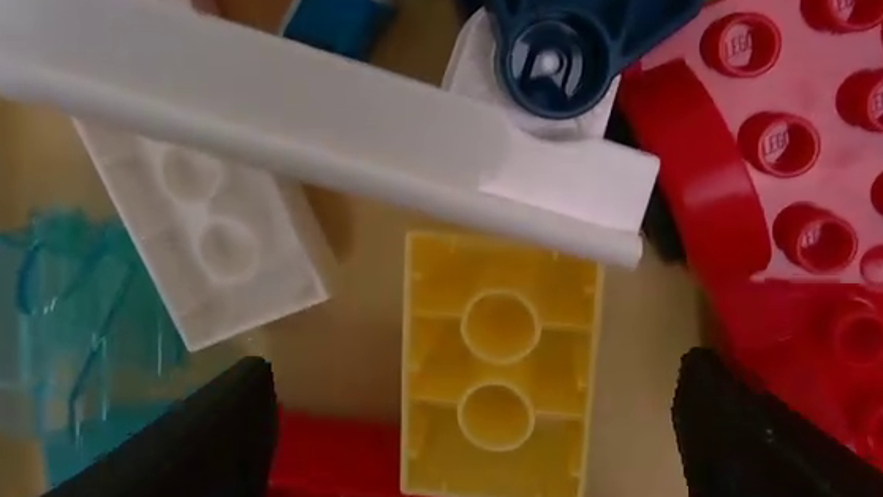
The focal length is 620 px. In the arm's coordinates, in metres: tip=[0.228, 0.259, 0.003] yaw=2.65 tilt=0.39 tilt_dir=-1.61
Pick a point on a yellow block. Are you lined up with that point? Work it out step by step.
Yellow block: at (499, 371)
Going straight down, the gripper lands at: (486, 362)
Gap right in the picture: about 0.002 m
Gap up in the picture: about -0.002 m
Picture right, in the arm's axes = (cos(yaw), sin(yaw)) = (cos(2.65), sin(2.65)) = (-0.882, 0.472)
Picture up, in the arm's axes = (-sin(yaw), cos(yaw)) = (-0.472, -0.882)
Move = gap right * picture right + gap up * picture up = 0.002 * (-0.882, 0.472) + (-0.002) * (-0.472, -0.882) = (-0.001, 0.003) m
Goal = tip + move = (0.228, 0.259) + (-0.001, 0.003) = (0.227, 0.262) m
Distance to move = sqrt((-0.001)^2 + 0.003^2) = 0.003 m
Lined up (within 0.02 m)? 0.003 < 0.02, so yes
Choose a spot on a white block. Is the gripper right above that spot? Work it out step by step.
White block: at (192, 204)
Going straight down, the gripper lands at: (486, 362)
Gap right in the picture: about -0.056 m
Gap up in the picture: about 0.024 m
Picture right, in the arm's axes = (cos(yaw), sin(yaw)) = (cos(2.65), sin(2.65)) = (-0.882, 0.472)
Picture up, in the arm's axes = (-sin(yaw), cos(yaw)) = (-0.472, -0.882)
Move = gap right * picture right + gap up * picture up = -0.056 * (-0.882, 0.472) + 0.024 * (-0.472, -0.882) = (0.038, -0.048) m
Goal = tip + move = (0.228, 0.259) + (0.038, -0.048) = (0.266, 0.211) m
Distance to move = sqrt(0.038^2 + (-0.048)^2) = 0.061 m
Lined up (within 0.02 m)? 0.061 >= 0.02, so no
